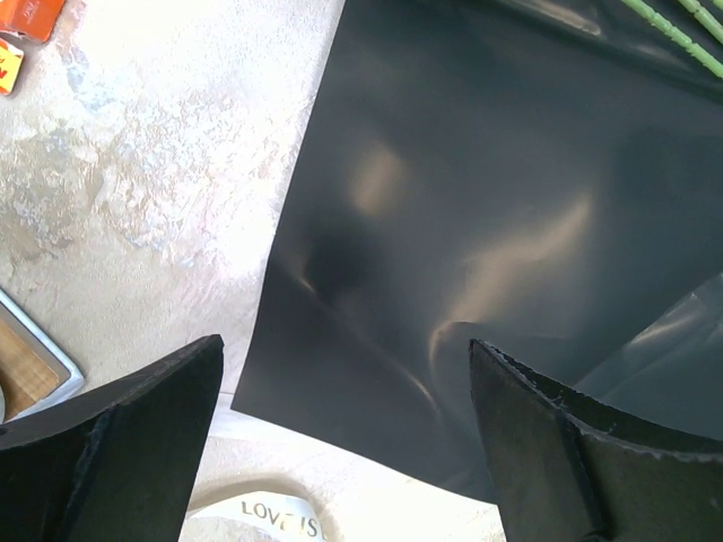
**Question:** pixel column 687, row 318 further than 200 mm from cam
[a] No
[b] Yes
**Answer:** [b] Yes

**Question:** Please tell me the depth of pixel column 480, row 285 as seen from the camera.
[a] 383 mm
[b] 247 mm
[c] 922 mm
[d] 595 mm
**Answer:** [b] 247 mm

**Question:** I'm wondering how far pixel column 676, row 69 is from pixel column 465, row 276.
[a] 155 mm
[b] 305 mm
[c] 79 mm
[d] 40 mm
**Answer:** [a] 155 mm

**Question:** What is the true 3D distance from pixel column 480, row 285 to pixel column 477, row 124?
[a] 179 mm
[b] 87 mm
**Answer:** [b] 87 mm

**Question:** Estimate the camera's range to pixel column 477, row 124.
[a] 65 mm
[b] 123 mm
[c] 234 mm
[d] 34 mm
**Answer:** [c] 234 mm

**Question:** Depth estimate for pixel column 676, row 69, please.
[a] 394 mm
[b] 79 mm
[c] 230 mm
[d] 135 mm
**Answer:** [c] 230 mm

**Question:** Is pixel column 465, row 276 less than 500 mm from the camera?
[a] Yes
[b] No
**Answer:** [a] Yes

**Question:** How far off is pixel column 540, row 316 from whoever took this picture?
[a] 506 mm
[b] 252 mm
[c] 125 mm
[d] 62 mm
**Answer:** [b] 252 mm

